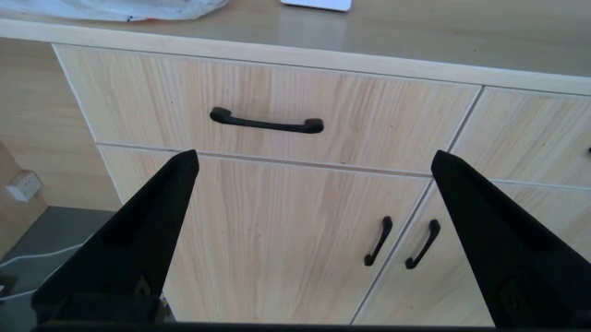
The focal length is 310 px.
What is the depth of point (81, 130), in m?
0.99
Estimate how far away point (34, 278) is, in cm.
106.5
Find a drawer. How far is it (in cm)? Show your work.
Location: (150, 95)
Edge pixels: (77, 92), (456, 130)
Apparent size = √((456 - 77)² + (130 - 92)²) = 381 px
Actual size ≈ 45.2 cm
Depth = focal length × actual size / apparent size = 310 × 45.2 / 381 = 36.8 cm
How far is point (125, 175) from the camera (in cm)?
44.6
